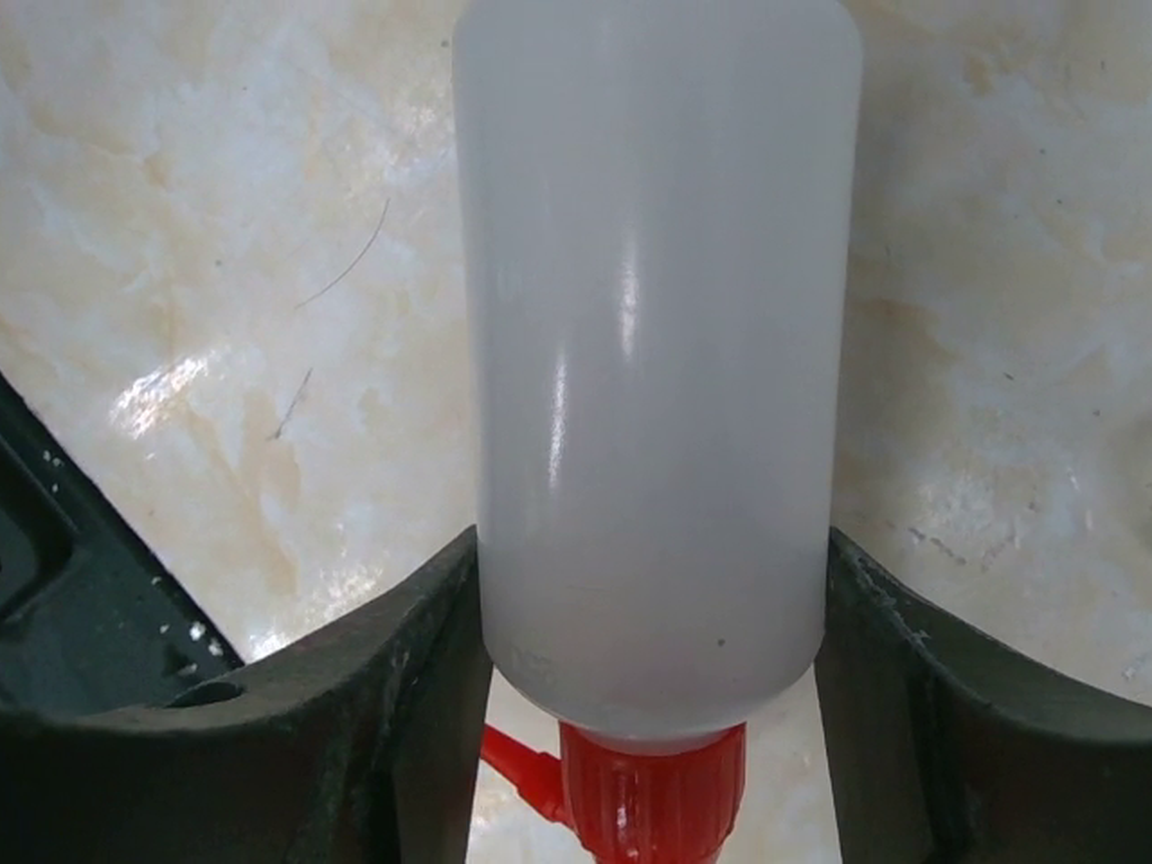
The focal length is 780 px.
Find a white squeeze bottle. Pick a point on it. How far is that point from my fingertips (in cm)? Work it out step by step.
Where the fingertips would meet: pixel (661, 545), depth: about 14.9 cm
White squeeze bottle: pixel (657, 112), depth: about 9.6 cm
Forward = object depth - fingertip depth = 9.6 - 14.9 = -5.3 cm
Right of the fingertips: about 0.1 cm
Down from the fingertips: about -6.1 cm
Total distance = sqrt(forward^2 + right^2 + down^2) = sqrt((-5.3)^2 + 0.1^2 + (-6.1)^2) = 8.1 cm
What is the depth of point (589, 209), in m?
0.100
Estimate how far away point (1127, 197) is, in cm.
14.2
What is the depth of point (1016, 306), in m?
0.149
